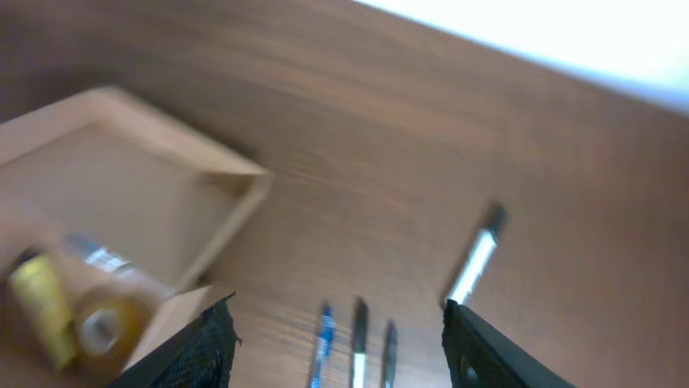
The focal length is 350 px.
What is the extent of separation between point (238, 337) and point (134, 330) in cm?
10.6

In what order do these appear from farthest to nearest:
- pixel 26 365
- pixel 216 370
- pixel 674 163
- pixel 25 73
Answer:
pixel 674 163 → pixel 25 73 → pixel 26 365 → pixel 216 370

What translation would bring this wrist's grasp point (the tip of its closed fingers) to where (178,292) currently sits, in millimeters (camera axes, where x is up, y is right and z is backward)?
(-46, -132, -186)

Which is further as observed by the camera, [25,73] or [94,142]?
[25,73]

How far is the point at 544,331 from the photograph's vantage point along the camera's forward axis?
0.400m

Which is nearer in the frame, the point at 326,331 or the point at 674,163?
the point at 326,331

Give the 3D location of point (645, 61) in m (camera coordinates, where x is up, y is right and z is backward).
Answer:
(0.156, 0.362, -0.412)

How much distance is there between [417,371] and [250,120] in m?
0.341

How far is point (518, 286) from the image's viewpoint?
0.406 m

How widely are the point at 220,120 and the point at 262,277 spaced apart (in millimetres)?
188

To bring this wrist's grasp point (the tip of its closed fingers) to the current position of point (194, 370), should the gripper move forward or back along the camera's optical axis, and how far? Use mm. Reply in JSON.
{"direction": "back", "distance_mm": 25}

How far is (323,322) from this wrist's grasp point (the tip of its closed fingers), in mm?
305

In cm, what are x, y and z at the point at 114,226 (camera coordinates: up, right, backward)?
(-3.0, -19.7, -30.2)

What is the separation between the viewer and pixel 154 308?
1.199 ft

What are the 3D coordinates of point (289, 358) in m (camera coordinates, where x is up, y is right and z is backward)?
(-0.177, -0.056, -0.372)

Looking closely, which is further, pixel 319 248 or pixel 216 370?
pixel 319 248

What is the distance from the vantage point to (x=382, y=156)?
0.418 meters

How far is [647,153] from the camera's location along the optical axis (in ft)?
1.475

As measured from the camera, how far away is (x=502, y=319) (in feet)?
1.307

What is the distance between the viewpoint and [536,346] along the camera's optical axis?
397 millimetres

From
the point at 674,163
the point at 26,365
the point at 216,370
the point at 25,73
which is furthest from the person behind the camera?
the point at 674,163

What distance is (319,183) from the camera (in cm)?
40.6

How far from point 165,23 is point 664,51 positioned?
0.583 metres

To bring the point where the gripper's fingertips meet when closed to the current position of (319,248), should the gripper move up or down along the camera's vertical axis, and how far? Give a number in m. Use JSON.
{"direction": "down", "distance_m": 0.028}

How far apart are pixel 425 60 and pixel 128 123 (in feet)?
1.165

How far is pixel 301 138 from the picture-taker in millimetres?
413

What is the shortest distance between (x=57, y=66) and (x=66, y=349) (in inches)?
12.38
